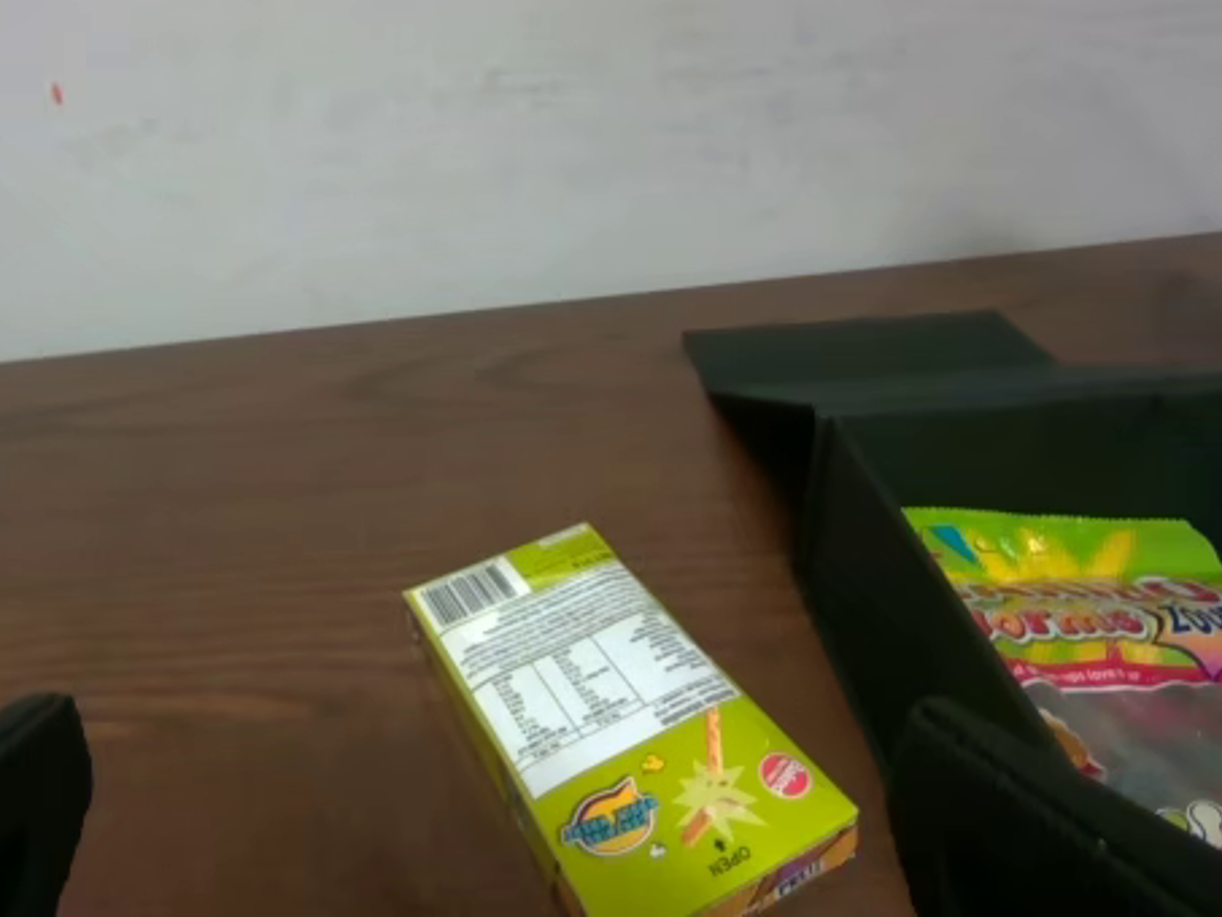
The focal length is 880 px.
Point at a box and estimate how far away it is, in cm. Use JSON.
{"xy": [681, 813], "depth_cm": 24.1}
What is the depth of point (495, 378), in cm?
52.8
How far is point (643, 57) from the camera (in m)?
0.54
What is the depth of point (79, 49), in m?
0.52
